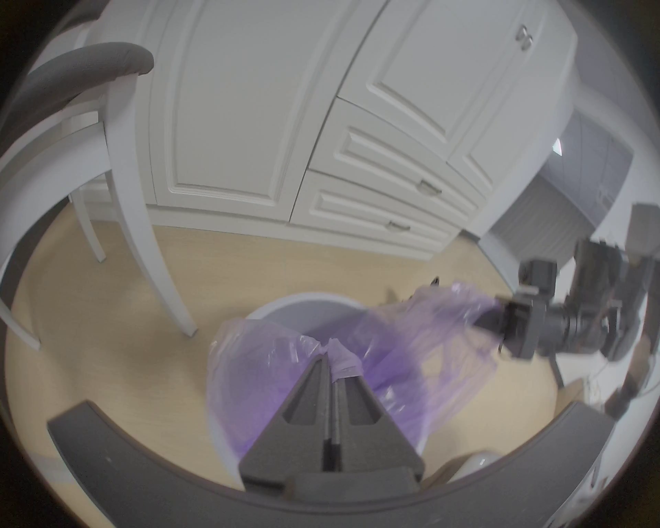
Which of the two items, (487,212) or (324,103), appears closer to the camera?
(324,103)

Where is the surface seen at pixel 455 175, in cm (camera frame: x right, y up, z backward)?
(43.4, 30.8, -49.3)

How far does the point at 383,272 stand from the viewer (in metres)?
0.69

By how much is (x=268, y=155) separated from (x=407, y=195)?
0.43m

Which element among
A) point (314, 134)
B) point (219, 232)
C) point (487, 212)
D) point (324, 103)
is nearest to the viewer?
point (324, 103)

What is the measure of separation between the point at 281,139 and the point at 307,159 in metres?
0.08

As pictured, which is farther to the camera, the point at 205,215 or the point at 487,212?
the point at 487,212

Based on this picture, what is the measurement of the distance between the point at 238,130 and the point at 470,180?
0.76 metres

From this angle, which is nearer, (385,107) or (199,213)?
(385,107)

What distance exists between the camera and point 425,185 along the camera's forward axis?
0.51m

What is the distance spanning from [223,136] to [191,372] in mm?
495

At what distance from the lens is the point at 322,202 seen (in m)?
0.51

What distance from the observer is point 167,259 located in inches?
14.85

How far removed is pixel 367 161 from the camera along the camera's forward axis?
16.74 inches

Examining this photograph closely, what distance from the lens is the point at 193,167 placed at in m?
0.33

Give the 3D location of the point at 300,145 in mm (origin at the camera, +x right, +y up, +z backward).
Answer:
(-67, 278, -365)

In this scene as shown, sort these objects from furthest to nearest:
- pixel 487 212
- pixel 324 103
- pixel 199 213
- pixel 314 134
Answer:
1. pixel 487 212
2. pixel 199 213
3. pixel 314 134
4. pixel 324 103

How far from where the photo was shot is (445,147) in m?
0.41

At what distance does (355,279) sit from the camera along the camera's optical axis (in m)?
0.61

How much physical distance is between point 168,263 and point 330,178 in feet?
1.61

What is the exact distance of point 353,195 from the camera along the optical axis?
1.661 feet

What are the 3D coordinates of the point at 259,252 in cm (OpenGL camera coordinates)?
(-21.6, 3.8, -52.4)

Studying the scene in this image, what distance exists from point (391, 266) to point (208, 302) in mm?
671
